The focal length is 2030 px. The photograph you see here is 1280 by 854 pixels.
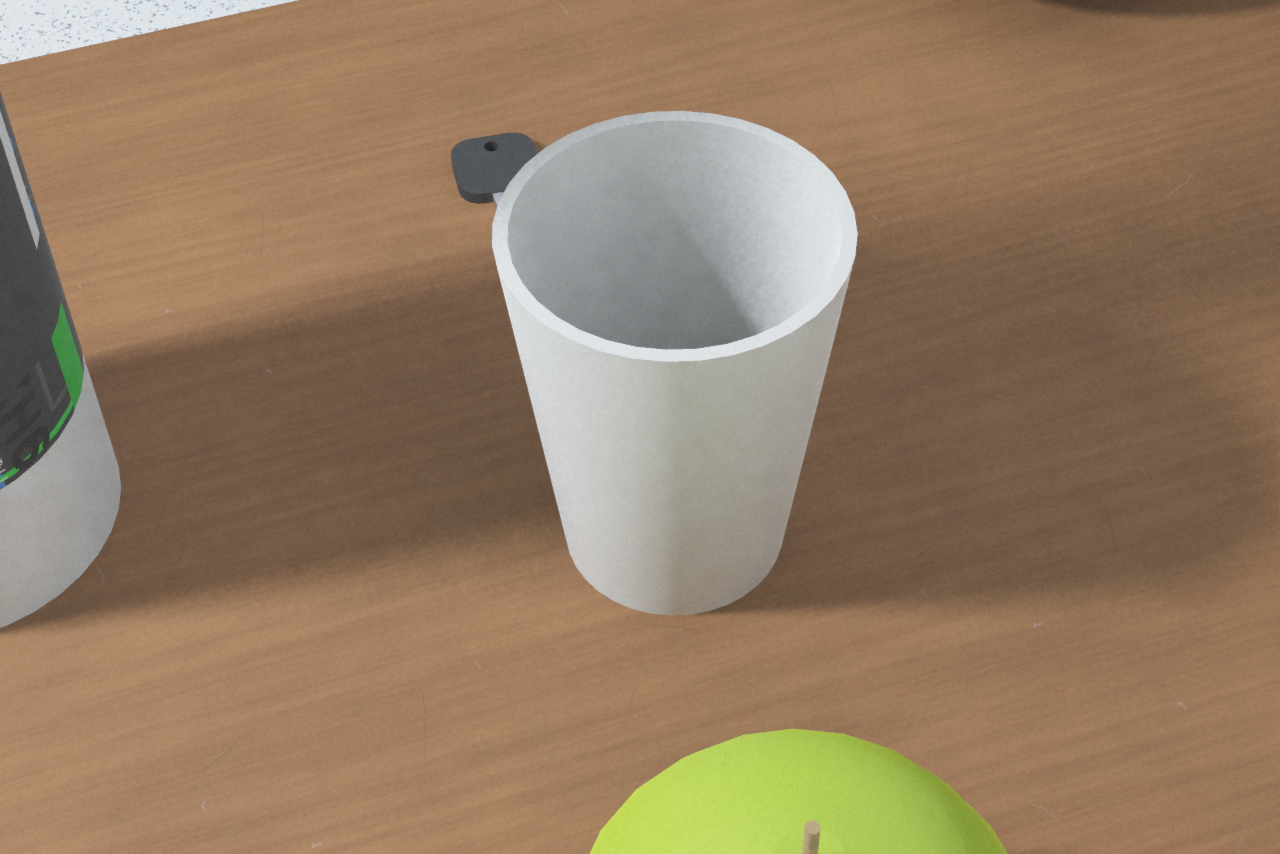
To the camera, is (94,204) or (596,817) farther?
(94,204)

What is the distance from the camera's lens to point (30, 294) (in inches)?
16.02

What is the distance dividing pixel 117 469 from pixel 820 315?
184 mm

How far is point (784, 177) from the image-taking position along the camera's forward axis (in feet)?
1.356

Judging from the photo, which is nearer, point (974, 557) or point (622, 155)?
point (622, 155)

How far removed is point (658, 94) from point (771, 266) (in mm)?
150

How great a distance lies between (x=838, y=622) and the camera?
1.462 feet

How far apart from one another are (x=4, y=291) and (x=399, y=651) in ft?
0.372

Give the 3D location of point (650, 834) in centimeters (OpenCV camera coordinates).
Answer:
(0.2, 6.7, 33.3)

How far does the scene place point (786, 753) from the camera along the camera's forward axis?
13.42 inches

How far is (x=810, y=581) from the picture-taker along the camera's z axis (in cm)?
45.3

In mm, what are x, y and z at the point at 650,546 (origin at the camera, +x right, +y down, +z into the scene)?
(2, 25, 425)

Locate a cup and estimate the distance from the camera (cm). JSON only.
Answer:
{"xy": [673, 274], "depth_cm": 44.2}

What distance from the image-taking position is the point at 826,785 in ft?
1.091

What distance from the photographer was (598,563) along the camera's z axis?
0.441 metres

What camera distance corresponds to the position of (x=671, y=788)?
0.341m

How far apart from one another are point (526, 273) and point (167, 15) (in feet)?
0.765
